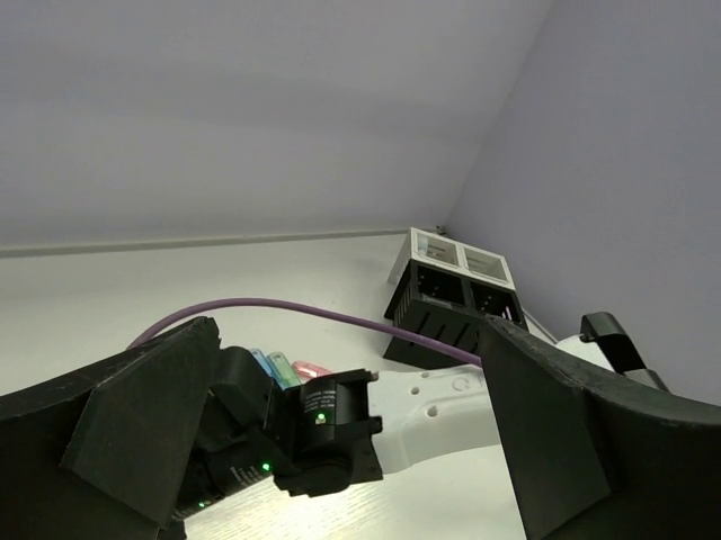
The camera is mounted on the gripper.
The depth of pixel (225, 329) is 0.642 m.
The depth of the box located at (451, 305) is 0.643 m.
The depth of pixel (97, 248) is 0.699 m.
The depth of pixel (96, 413) is 0.085 m.
The depth of pixel (509, 335) is 0.122 m.
The depth of pixel (446, 81) is 0.885 m.
The camera sees pixel (684, 491) at a depth of 0.058 m.
The camera sees pixel (404, 217) at a depth of 1.086 m.
